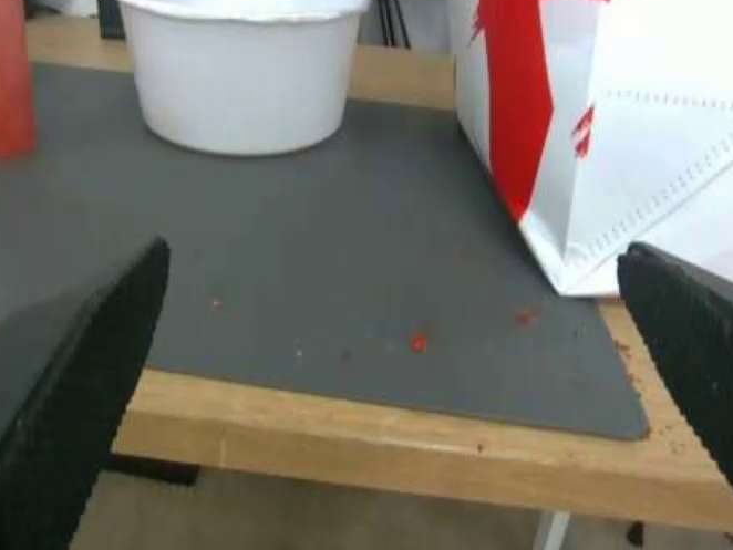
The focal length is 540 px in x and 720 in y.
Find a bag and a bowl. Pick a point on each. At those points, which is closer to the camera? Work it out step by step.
Bag: at (666, 18), depth ≈ 28.1 cm
Bowl: at (241, 51), depth ≈ 41.2 cm
Comparison: 28.1 < 41.2
Answer: bag
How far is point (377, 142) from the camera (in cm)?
52.2
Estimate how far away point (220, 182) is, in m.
0.424
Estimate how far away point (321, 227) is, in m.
0.379
